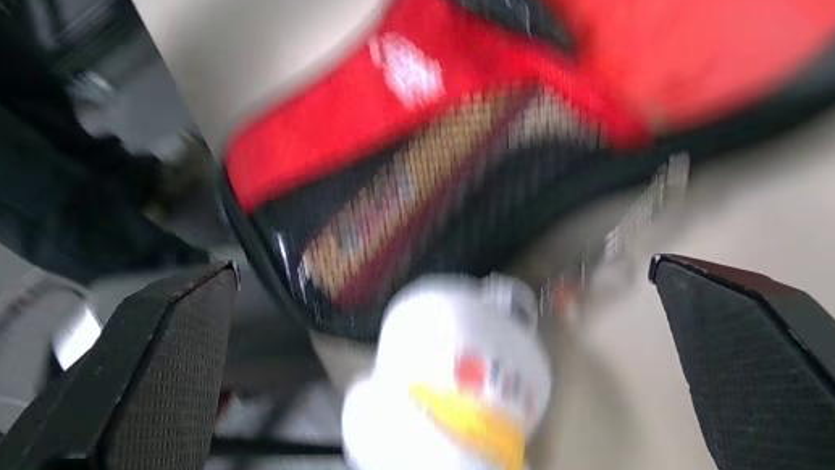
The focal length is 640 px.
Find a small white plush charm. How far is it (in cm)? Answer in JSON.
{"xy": [444, 412], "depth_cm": 16.9}
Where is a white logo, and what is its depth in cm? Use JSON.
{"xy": [412, 76], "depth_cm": 23.2}
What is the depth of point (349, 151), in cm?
23.3
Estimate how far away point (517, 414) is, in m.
0.174
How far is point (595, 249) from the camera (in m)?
0.207
